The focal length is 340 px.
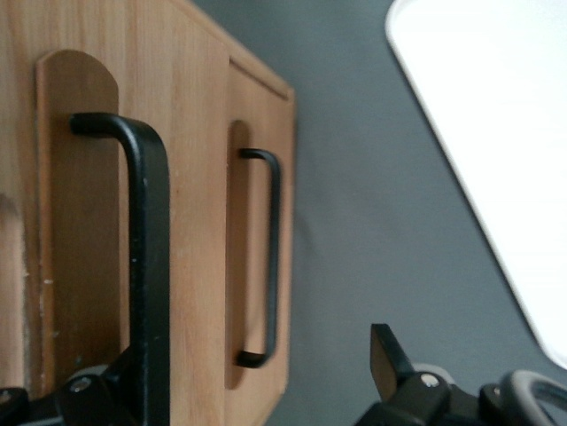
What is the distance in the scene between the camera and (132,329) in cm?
11.0

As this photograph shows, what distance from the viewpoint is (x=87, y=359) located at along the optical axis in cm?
13.2

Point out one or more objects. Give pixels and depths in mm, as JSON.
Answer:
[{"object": "tray", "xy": [495, 134], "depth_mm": 311}]

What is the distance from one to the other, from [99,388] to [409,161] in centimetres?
31.7

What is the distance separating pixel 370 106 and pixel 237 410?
1.008 feet

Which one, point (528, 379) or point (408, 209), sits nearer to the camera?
point (528, 379)

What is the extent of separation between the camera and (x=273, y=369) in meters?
0.36

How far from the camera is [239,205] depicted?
0.856 feet

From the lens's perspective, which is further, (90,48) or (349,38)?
(349,38)

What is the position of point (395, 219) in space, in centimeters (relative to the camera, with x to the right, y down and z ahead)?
(11.0, 0.6, 34.8)

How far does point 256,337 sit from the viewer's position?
0.29m

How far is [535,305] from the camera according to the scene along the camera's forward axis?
12.22 inches

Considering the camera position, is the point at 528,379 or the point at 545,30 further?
the point at 545,30

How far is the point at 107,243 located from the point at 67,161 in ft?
0.12

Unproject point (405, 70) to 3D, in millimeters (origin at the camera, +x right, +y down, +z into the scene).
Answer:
(115, -140, 333)

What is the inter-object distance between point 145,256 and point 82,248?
0.04 metres

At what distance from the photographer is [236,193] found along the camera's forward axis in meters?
0.26

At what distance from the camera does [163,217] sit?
0.379ft
